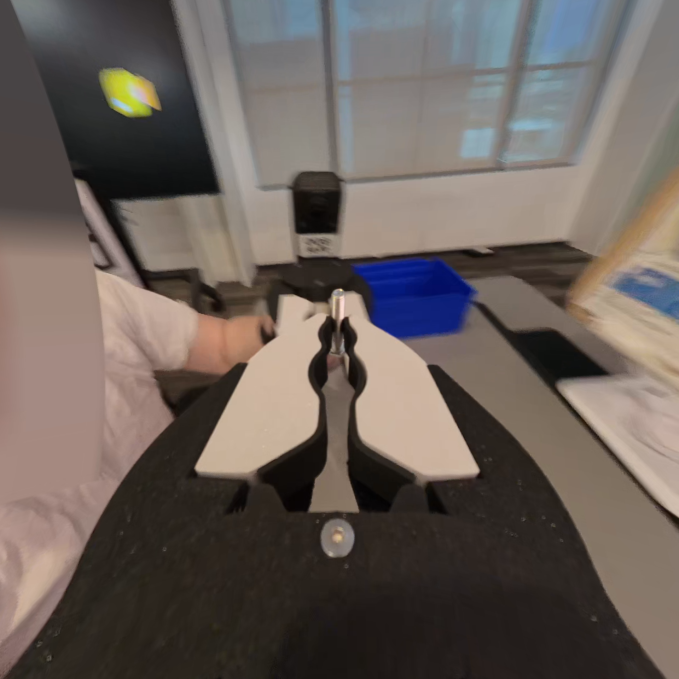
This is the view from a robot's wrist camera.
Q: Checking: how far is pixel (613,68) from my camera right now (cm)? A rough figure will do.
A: approx. 226 cm
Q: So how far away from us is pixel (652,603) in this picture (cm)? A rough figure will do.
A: approx. 26 cm
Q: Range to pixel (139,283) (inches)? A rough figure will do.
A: approx. 30 in
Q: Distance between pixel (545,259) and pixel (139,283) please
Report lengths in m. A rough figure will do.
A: approx. 3.32 m
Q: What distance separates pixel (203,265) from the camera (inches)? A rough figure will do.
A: approx. 104 in
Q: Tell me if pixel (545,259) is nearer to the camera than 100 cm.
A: nope
